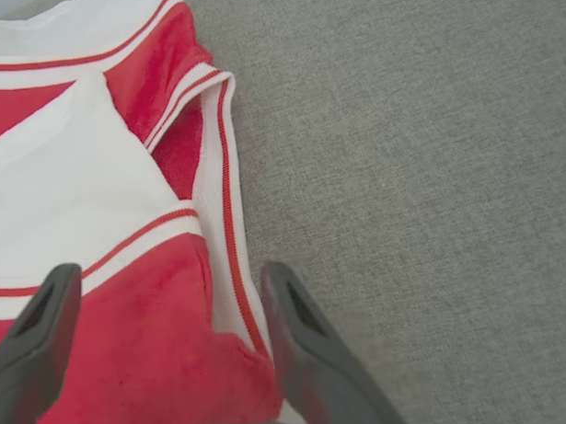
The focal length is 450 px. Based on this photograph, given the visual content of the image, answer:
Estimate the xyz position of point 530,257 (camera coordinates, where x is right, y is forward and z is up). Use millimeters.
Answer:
(76, 159, -15)

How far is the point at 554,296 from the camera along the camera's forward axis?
0.504 ft

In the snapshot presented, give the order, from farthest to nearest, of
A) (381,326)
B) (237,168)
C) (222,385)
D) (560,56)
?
(560,56) → (237,168) → (381,326) → (222,385)

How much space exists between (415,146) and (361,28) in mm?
66

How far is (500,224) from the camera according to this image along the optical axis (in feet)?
0.539

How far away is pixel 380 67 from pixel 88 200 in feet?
0.430

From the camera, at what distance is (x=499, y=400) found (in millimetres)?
142

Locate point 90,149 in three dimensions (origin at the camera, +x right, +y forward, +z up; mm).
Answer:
(-81, 182, 27)

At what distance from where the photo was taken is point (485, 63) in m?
0.195

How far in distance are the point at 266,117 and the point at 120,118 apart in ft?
0.203

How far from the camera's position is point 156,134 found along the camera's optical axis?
0.177 meters

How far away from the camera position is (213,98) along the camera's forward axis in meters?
0.180

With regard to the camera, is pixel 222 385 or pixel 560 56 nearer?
pixel 222 385

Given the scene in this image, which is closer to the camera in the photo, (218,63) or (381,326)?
(381,326)

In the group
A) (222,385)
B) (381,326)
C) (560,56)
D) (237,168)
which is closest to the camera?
(222,385)

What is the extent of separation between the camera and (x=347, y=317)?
0.153 m

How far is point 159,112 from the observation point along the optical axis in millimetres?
187

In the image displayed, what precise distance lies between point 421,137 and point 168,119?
0.312 feet

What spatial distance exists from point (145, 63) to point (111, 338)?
0.405ft

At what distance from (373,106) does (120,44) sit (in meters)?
0.122

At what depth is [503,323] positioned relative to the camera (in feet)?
0.495

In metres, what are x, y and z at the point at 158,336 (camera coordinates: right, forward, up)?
(-0.039, 0.137, -0.039)

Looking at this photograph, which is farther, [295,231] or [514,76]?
[514,76]
